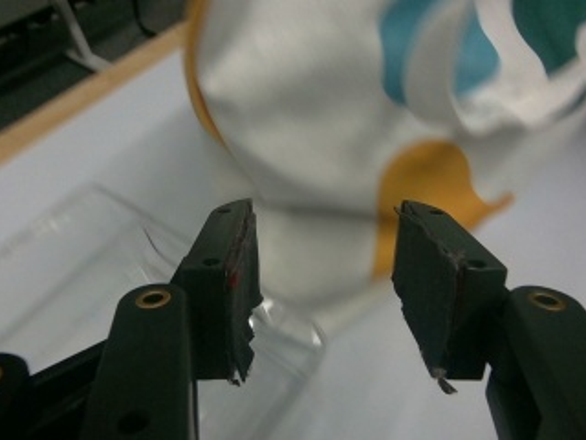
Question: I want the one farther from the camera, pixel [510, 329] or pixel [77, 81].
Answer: My answer is pixel [77, 81].

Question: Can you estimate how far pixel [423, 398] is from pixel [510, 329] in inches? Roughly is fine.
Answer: It's about 7 inches.

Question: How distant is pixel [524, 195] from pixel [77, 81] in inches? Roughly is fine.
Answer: I get 68 inches.

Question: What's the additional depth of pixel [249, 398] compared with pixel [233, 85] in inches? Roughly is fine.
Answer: Around 3 inches deeper.

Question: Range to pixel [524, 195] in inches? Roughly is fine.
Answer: Roughly 12 inches.

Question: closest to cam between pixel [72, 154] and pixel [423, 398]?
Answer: That's pixel [423, 398].

